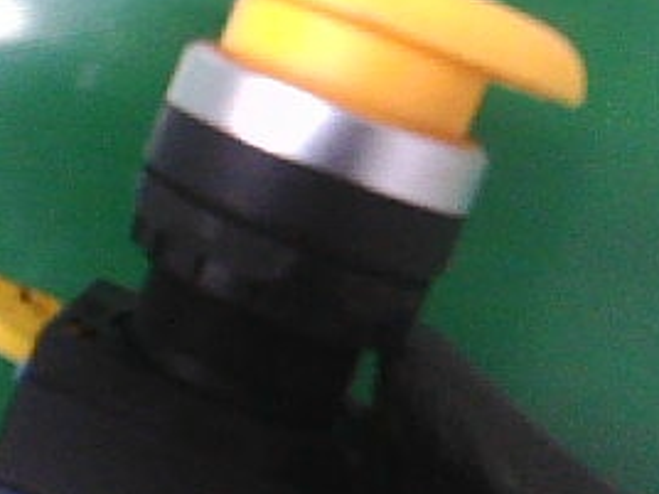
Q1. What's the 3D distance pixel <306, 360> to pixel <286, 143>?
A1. 20 mm

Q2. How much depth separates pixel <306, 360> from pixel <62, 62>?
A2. 65 mm

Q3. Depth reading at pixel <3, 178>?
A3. 176 mm

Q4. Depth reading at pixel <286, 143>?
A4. 104 mm

